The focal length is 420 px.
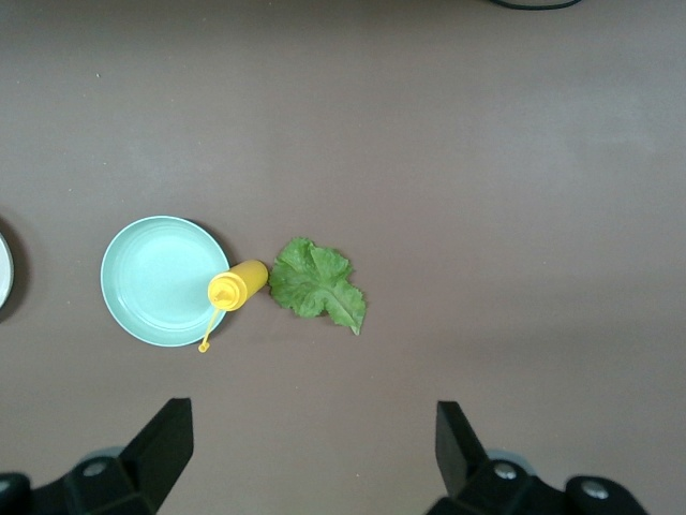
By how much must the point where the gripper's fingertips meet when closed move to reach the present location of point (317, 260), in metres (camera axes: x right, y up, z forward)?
(-0.031, 0.059, 0.451)

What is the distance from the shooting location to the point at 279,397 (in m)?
0.662

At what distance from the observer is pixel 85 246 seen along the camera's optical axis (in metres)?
0.638

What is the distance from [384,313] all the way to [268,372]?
0.206 meters

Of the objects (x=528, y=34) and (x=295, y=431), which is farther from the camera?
(x=295, y=431)

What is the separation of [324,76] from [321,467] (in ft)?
1.995

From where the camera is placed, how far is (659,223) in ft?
1.989

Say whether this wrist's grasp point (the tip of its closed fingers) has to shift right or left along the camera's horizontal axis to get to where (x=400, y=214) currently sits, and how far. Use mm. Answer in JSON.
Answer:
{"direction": "right", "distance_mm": 92}

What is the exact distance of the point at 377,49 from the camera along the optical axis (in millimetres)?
585

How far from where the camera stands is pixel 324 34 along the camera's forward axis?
584 mm

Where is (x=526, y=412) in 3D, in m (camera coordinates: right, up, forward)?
(0.287, -0.242, 0.652)

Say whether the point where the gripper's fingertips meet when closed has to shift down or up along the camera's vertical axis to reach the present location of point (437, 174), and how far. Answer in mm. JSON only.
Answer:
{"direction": "up", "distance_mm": 184}

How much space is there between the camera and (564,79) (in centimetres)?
58.4

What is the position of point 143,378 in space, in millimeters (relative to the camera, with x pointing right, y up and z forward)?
(-327, -191, 665)

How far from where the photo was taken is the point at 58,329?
0.658 m

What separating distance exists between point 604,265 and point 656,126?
21.0 centimetres

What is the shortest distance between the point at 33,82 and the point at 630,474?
1.104 m

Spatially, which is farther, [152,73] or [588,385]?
[588,385]

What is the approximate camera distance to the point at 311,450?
2.207ft

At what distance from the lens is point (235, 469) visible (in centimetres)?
68.2

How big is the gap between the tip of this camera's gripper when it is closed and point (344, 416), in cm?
53.5

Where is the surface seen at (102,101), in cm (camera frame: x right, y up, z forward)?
(-36.0, 23.4, 60.8)

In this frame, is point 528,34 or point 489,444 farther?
point 489,444

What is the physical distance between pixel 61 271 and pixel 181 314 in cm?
20.3

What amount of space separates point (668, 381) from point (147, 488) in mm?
774
